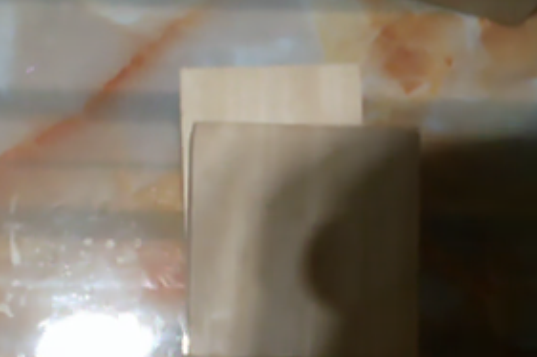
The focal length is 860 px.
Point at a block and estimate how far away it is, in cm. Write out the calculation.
Location: (304, 212)
Edges: (189, 240), (416, 244)
Size in pixels = √((416 - 189)² + (244 - 240)²) = 227 px
Actual size ≈ 5.8 cm
Depth = focal length · actual size / size in pixels = 860 · 5.8 / 227 = 22.0 cm
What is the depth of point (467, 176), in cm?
33.8
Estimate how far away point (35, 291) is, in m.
0.328
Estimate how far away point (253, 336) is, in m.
0.216
